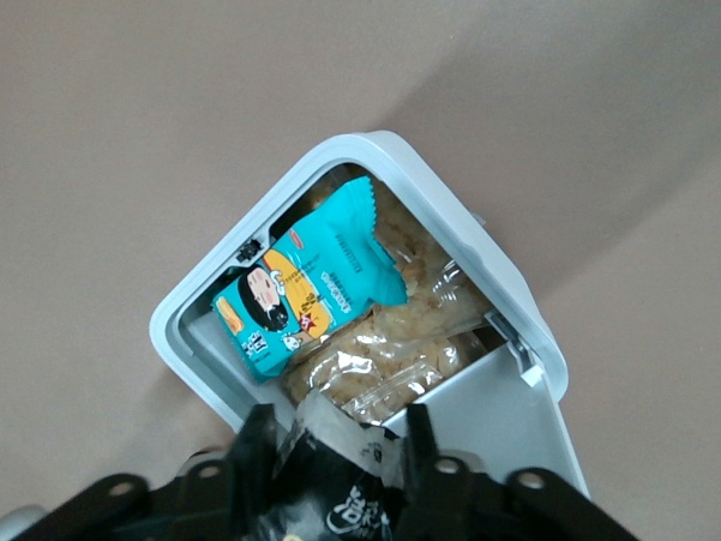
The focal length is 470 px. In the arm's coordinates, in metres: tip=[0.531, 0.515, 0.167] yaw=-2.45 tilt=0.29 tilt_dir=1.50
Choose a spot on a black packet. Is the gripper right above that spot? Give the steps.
Black packet: pixel (343, 490)
Spot straight below the gripper: (339, 426)
Gap right in the image ≈ 0.011 m
Gap up in the image ≈ 0.008 m (measured in the arm's xy plane; from this camera angle, the point appears below the landing spot)
Image right, in the arm's axes = (cos(yaw), sin(yaw)) = (cos(-2.45), sin(-2.45)) = (-0.770, -0.638)
Image up, in the arm's axes = (-sin(yaw), cos(yaw)) = (0.638, -0.770)
Move = gap right × image right + gap up × image up = 0.011 × (-0.770, -0.638) + 0.008 × (0.638, -0.770) = (-0.003, -0.013) m
New position = tip + move = (0.531, 0.515) + (-0.003, -0.013) = (0.528, 0.502) m
Length of the move = √((-0.003)² + (-0.013)²) = 0.013 m
Lined up (within 0.02 m)? 0.013 < 0.02, so yes
